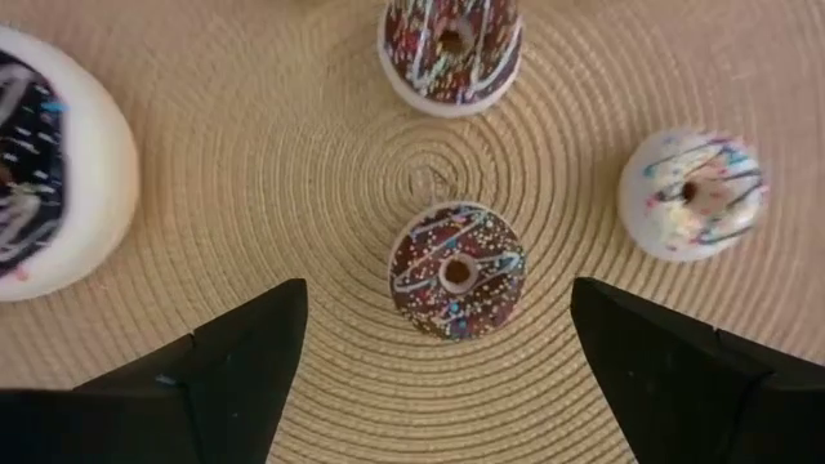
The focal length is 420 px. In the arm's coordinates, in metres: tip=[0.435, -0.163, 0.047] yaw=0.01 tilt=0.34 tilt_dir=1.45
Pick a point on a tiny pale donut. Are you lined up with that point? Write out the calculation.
Tiny pale donut: pixel (689, 191)
Going straight down, the gripper lands at: (438, 284)
Error right in the image ≈ 0.092 m
Error up in the image ≈ 0.032 m
Image right, in the arm's axes = (cos(yaw), sin(yaw)) = (cos(0.01), sin(0.01)) = (1.000, 0.010)
Image up, in the arm's axes = (-sin(yaw), cos(yaw)) = (-0.010, 1.000)
Move = error right × image right + error up × image up = 0.092 × (1.000, 0.010) + 0.032 × (-0.010, 1.000) = (0.092, 0.033) m
New position = tip + move = (0.435, -0.163) + (0.092, 0.033) = (0.527, -0.130) m
Distance to move = √(0.092² + 0.033²) = 0.098 m
Lined up (within 0.02 m)? 0.098 ≥ 0.02, so no
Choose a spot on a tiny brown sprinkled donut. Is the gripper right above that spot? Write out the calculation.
Tiny brown sprinkled donut: pixel (456, 268)
Going straight down, the gripper lands at: (438, 284)
Error right in the image ≈ 0.007 m
Error up in the image ≈ 0.004 m
Image right, in the arm's axes = (cos(yaw), sin(yaw)) = (cos(0.01), sin(0.01)) = (1.000, 0.010)
Image up, in the arm's axes = (-sin(yaw), cos(yaw)) = (-0.010, 1.000)
Move = error right × image right + error up × image up = 0.007 × (1.000, 0.010) + 0.004 × (-0.010, 1.000) = (0.007, 0.004) m
New position = tip + move = (0.435, -0.163) + (0.007, 0.004) = (0.442, -0.159) m
Distance to move = √(0.007² + 0.004²) = 0.008 m
Lined up (within 0.02 m)? 0.008 < 0.02, so yes
